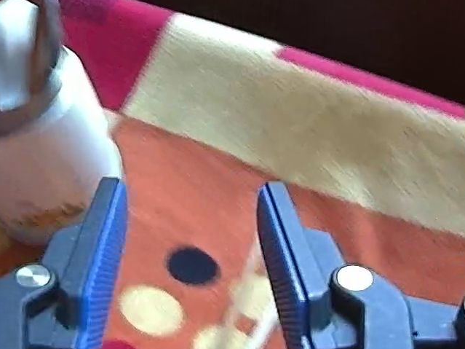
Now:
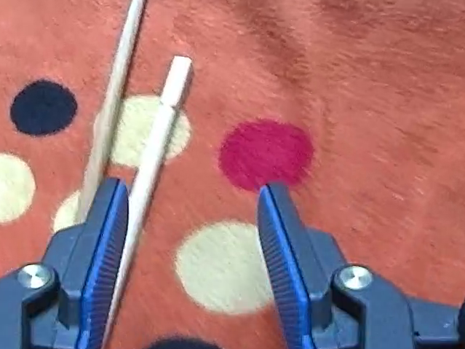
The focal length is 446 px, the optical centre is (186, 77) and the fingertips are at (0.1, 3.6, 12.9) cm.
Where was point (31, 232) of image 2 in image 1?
[177, 348]
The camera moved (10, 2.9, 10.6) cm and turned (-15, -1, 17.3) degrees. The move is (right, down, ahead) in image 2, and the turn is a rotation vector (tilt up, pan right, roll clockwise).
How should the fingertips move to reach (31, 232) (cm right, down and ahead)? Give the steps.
Match in image 1: (177, 348)
Lens distortion: too large to triangulate
Depth ≈ 16.4 cm
Right of the camera ≈ -6.2 cm
Down from the camera ≈ 6.2 cm
Offset = (right, down, depth) - fingertips = (-6.2, 6.2, 16.4) - (0.1, 3.6, 12.9) = (-6.3, 2.6, 3.5) cm
Is that point where the fingertips would close? no
